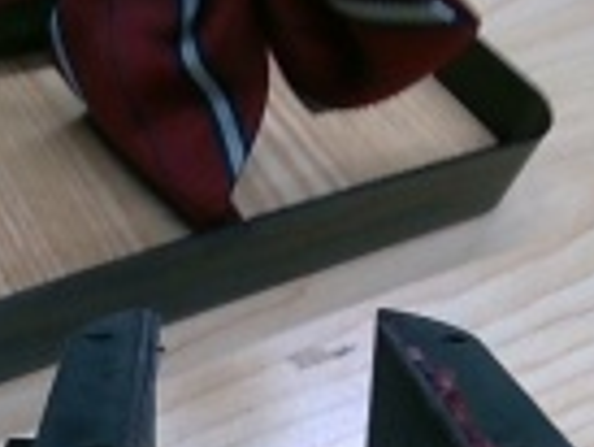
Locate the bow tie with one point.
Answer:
(227, 2)

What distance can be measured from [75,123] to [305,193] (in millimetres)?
65

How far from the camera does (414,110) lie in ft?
0.99

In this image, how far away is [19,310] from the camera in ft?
0.61

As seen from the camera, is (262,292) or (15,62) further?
(15,62)

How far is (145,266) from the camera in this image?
203 millimetres

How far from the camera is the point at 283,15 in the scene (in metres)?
0.21

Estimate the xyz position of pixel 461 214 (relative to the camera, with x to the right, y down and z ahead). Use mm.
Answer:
(46, -2, 281)

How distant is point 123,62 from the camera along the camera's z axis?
21.6 centimetres

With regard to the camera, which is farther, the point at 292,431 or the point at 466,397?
the point at 292,431

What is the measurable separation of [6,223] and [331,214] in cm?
8.0

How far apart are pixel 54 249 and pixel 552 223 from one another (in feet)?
0.50

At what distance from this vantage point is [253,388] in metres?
0.22

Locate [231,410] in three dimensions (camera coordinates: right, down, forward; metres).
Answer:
(-0.015, 0.043, 0.216)

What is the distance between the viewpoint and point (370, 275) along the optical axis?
260 mm

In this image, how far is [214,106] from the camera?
8.65 inches

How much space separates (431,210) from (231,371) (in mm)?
76

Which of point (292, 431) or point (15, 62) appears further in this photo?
point (15, 62)
